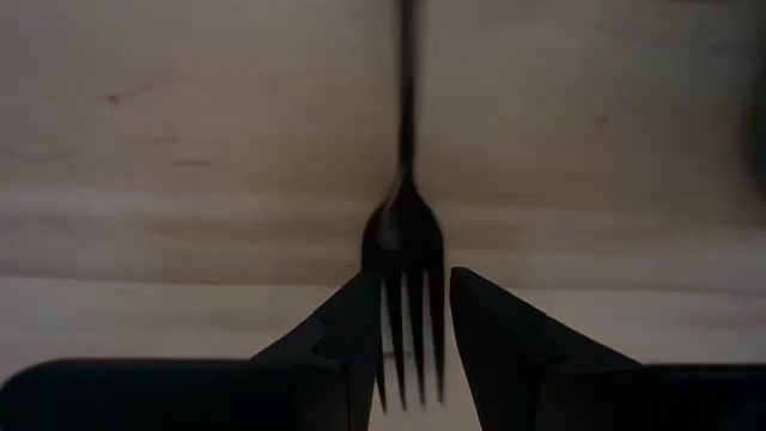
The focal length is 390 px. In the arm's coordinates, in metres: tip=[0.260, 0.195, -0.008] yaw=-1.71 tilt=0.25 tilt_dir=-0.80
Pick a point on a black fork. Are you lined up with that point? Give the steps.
Black fork: pixel (407, 240)
Where the gripper would land: (414, 278)
Gap right in the image: about -0.003 m
Gap up in the image: about 0.013 m
Image right, in the arm's axes = (cos(yaw), sin(yaw)) = (cos(-1.71), sin(-1.71)) = (-0.139, -0.990)
Image up, in the arm's axes = (-sin(yaw), cos(yaw)) = (0.990, -0.139)
Move = gap right * image right + gap up * image up = -0.003 * (-0.139, -0.990) + 0.013 * (0.990, -0.139) = (0.013, 0.001) m
New position = tip + move = (0.260, 0.195) + (0.013, 0.001) = (0.273, 0.196) m
Length of the move = sqrt(0.013^2 + 0.001^2) = 0.013 m
Lined up (within 0.02 m)? 0.013 < 0.02, so yes
